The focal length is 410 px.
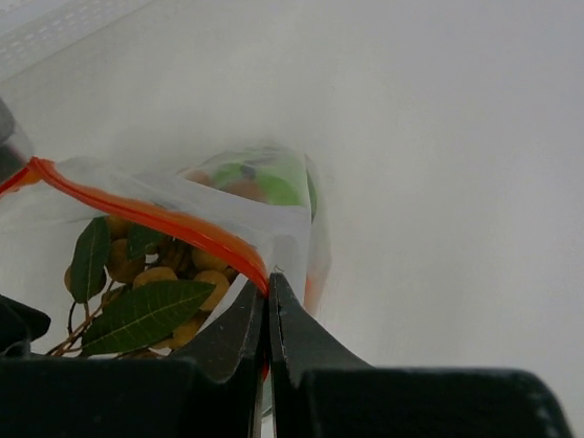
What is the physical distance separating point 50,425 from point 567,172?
20.66 inches

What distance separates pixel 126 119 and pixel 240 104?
10.0 centimetres

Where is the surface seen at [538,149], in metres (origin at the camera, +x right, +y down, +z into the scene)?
(0.261, -0.074, 0.441)

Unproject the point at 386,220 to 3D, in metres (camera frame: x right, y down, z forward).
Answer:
(0.088, 0.002, 0.386)

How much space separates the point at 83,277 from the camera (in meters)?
0.223

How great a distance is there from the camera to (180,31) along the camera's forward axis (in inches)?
14.48

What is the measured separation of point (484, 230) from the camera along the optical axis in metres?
0.410

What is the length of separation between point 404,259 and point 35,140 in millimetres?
333

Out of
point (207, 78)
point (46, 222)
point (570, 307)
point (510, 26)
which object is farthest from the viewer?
point (510, 26)

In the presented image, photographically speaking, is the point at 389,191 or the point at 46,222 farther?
the point at 389,191

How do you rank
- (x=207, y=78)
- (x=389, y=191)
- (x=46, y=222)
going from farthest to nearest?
(x=389, y=191) → (x=207, y=78) → (x=46, y=222)

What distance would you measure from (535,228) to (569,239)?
0.141 feet

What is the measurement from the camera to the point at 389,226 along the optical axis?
38.6 cm

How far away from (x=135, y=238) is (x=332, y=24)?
0.296 m

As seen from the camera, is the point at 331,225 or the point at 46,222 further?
the point at 331,225

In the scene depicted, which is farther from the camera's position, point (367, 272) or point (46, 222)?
point (367, 272)

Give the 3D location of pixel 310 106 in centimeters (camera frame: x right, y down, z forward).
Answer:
(1.7, -10.5, 38.7)

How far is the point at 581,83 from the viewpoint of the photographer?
1.543 feet

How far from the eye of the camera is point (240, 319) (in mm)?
98

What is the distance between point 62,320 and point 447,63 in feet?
1.417

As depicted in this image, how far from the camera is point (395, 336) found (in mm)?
370

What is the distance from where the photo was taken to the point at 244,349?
0.080 meters

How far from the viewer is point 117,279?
0.766 ft
